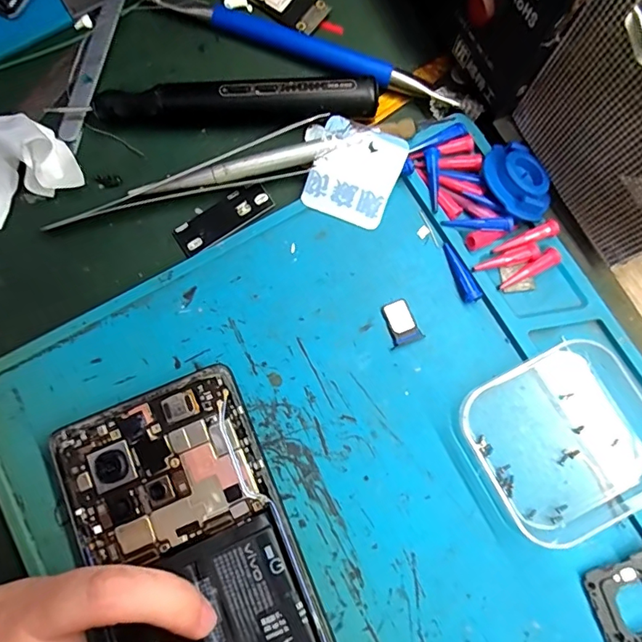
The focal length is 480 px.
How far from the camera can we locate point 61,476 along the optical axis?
0.186 meters

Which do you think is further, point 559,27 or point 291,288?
point 291,288

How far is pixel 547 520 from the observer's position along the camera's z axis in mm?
185

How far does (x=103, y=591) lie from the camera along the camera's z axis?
5.84 inches

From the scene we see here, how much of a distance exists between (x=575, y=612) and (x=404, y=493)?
2.93 inches

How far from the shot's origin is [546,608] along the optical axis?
0.591ft

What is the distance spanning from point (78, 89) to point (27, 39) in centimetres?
4.3

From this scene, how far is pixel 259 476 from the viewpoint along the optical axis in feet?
0.611

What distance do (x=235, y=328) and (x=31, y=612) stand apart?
115mm

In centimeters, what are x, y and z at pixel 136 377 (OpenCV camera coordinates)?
(-7.6, 2.3, 19.9)

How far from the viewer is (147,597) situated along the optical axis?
0.501 ft

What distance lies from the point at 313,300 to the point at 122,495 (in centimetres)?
10.6

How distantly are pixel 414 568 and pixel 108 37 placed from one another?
0.267 meters

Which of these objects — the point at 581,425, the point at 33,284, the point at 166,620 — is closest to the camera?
the point at 166,620

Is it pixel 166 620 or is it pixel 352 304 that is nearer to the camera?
pixel 166 620

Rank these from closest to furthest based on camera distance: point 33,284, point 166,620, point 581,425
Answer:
point 166,620, point 581,425, point 33,284

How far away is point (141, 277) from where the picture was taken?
0.209m

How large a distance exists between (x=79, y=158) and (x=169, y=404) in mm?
123

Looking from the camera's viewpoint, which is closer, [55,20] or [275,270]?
[275,270]

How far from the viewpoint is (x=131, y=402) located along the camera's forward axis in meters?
0.190

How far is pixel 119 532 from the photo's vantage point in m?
0.183

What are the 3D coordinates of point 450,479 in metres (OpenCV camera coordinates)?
(0.051, 0.063, 0.190)

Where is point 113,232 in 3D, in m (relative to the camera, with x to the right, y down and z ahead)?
(-0.092, -0.039, 0.213)
